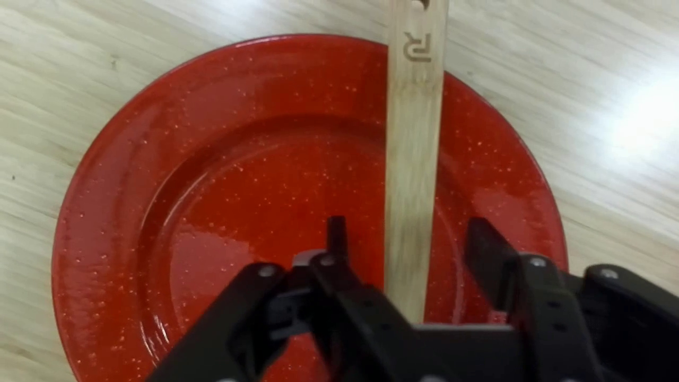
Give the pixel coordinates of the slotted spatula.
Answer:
(411,185)

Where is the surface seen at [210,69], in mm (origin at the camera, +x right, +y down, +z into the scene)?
(-58, -56, 175)

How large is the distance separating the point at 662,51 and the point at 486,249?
0.15 m

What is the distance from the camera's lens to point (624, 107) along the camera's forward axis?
0.20m

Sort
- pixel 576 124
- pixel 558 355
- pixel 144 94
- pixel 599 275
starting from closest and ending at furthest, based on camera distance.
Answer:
pixel 558 355 < pixel 599 275 < pixel 144 94 < pixel 576 124

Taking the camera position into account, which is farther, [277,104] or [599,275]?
[277,104]

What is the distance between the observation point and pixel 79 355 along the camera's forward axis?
20.2cm

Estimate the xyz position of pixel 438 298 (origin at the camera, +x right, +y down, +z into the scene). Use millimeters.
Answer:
(54, 57, 212)

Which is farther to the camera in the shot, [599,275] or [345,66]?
[345,66]

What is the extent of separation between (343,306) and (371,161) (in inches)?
4.50

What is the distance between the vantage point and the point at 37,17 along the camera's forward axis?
0.618 ft

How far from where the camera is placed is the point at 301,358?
219 mm

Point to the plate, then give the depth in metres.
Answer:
[297,185], 0.202 metres

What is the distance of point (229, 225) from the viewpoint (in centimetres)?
20.7

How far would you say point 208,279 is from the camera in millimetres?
212

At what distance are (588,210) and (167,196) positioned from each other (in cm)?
22.2

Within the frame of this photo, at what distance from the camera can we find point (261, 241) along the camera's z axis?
0.684 ft

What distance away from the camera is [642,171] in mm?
207

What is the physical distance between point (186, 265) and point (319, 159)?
9.3cm
